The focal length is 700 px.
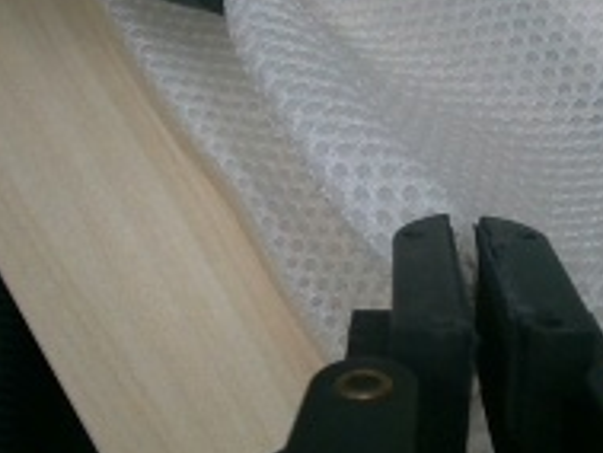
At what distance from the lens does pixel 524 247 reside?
85mm

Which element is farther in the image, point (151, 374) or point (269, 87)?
point (151, 374)

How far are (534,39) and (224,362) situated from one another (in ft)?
0.328

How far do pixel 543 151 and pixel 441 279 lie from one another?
7.9cm

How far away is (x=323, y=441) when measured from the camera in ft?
0.178

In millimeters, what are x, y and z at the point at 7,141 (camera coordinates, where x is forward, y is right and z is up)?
(178, -69, 20)

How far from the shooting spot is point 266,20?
0.133 m

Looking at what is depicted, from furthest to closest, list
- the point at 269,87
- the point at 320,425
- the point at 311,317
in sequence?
the point at 311,317, the point at 269,87, the point at 320,425

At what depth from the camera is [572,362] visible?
0.066 metres

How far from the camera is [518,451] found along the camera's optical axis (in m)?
0.068

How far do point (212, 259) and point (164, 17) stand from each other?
59mm

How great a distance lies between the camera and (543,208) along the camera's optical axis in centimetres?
13.8

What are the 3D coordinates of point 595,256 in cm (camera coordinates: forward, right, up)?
(13.2, 5.9, -0.6)

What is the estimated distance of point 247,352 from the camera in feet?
0.509

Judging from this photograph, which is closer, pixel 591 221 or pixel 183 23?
pixel 591 221

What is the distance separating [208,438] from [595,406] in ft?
0.358

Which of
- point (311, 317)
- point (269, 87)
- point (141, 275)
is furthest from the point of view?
point (141, 275)

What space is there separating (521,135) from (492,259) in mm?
73

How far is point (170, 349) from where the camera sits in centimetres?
15.9

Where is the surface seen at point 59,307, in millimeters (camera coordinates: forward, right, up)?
(167, -54, -19)

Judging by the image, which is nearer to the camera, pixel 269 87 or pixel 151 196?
pixel 269 87

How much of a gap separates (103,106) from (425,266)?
115 mm

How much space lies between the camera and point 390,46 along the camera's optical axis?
0.161 m
